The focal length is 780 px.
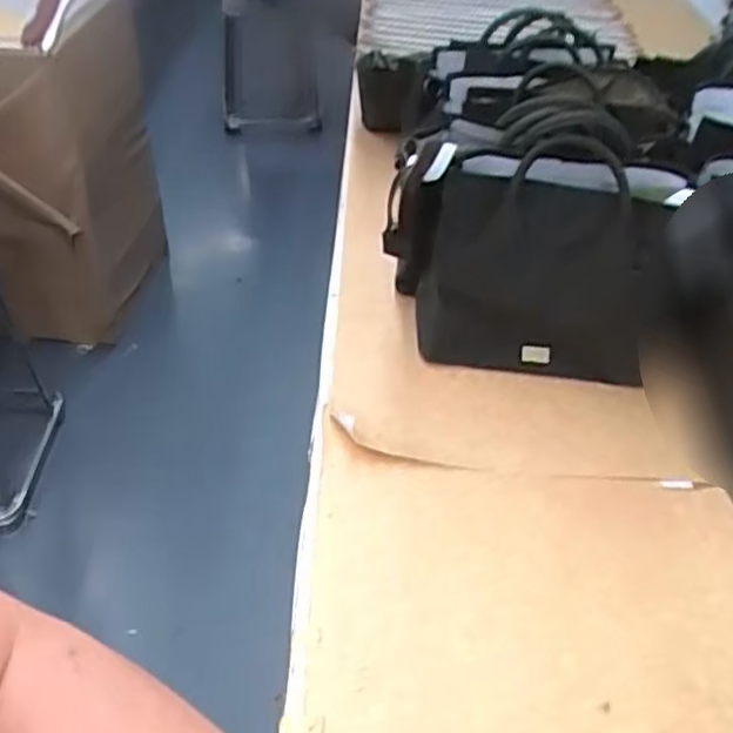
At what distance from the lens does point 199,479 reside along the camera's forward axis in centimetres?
203.4

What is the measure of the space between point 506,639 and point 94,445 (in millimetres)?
1610

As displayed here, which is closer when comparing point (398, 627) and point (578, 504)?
point (398, 627)

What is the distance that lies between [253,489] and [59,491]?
480 millimetres

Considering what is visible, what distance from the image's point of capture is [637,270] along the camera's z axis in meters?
0.726

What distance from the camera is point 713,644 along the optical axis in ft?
1.929

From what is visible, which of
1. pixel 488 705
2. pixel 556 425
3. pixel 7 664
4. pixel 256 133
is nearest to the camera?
pixel 7 664

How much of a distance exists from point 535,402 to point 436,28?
2.839 ft

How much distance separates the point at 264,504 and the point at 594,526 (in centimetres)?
148.6

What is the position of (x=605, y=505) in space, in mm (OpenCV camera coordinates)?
(209, 122, 683)

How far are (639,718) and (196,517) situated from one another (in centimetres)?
163.7

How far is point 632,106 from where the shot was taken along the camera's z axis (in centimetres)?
86.2

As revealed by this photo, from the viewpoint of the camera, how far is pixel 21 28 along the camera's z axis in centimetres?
130.5

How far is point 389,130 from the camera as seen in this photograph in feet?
3.803

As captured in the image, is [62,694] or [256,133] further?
[256,133]

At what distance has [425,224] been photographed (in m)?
0.780

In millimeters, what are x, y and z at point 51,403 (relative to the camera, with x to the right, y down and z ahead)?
(-683, 80, 1688)

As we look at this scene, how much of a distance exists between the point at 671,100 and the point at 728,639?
0.597 m

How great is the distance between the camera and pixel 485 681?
557mm

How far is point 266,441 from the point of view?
2.014 metres

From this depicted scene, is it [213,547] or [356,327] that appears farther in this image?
[213,547]

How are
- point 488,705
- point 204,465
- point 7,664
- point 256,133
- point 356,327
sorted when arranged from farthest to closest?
point 256,133 > point 204,465 > point 356,327 > point 488,705 > point 7,664

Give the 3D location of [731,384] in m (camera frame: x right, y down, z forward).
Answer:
(0.327, 0.016, 0.699)
